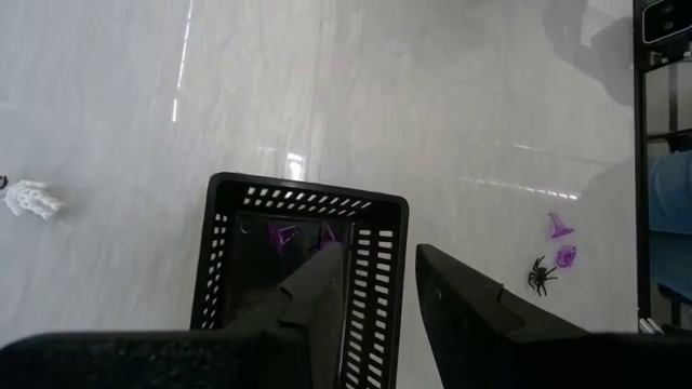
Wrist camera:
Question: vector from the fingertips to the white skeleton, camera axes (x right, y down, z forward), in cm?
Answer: (-17.8, -1.9, 7.1)

